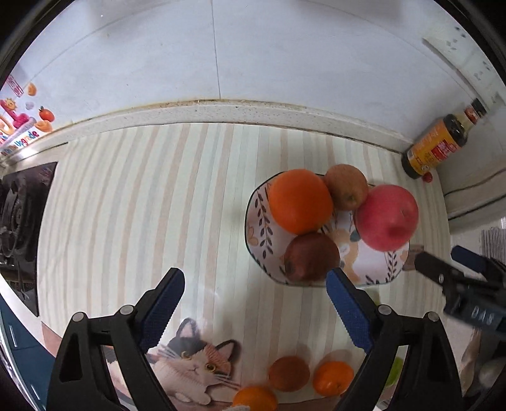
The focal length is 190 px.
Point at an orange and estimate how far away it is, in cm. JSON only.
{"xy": [301, 206], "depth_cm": 20.4}
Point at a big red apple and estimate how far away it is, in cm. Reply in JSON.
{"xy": [387, 217], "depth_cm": 20.3}
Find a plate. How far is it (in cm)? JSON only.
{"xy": [366, 266], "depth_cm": 25.6}
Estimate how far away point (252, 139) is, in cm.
31.2
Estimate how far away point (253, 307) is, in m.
0.244
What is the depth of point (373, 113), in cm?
26.4
